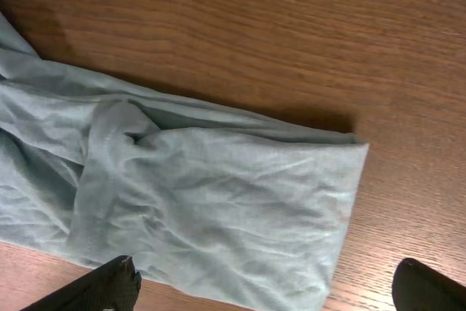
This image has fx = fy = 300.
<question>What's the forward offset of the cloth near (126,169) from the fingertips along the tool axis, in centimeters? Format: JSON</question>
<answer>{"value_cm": 10.9}</answer>
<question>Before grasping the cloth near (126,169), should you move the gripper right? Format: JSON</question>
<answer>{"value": false}</answer>
